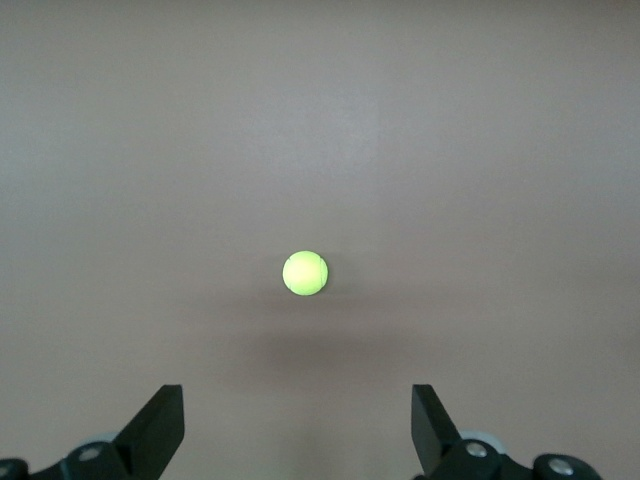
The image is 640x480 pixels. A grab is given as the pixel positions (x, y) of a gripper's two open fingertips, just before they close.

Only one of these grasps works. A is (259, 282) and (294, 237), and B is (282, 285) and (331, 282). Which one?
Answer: B

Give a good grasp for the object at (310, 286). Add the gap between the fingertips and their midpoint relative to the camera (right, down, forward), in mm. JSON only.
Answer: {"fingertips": [[280, 260], [332, 282]], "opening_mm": 86, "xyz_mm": [-26, 41, 591]}

